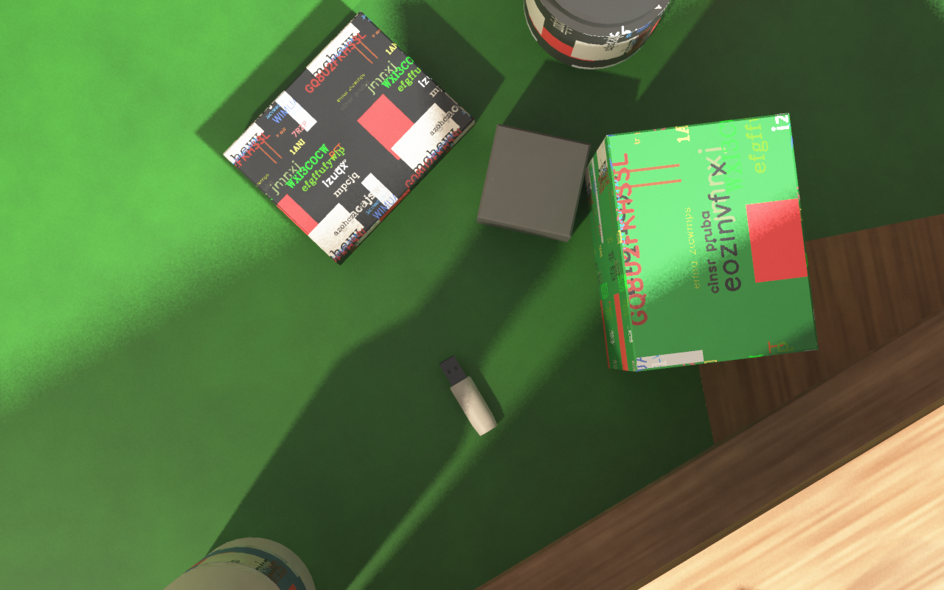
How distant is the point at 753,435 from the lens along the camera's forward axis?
0.967 metres

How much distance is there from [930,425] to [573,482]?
0.308 meters

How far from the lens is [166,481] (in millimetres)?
985

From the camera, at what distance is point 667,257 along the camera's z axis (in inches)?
32.29

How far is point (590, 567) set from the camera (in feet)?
3.169

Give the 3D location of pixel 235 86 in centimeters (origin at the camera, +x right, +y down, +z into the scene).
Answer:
(-11.0, -9.7, 99.0)

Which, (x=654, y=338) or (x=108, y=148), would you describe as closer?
(x=654, y=338)

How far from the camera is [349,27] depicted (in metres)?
0.962

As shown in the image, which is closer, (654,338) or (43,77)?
(654,338)

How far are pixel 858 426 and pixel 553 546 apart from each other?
150mm

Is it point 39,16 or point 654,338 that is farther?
point 39,16

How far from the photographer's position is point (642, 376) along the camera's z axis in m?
0.986

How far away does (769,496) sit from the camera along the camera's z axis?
967 mm

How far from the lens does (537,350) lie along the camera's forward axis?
3.237 feet

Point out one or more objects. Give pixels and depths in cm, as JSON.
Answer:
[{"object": "box", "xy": [700, 244], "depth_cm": 82.0}, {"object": "plug", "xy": [468, 397], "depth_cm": 97.6}]

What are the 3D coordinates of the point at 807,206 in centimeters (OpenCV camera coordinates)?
(15.7, -4.1, 98.8)

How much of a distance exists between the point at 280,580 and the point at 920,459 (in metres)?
0.302

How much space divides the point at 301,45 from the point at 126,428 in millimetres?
196
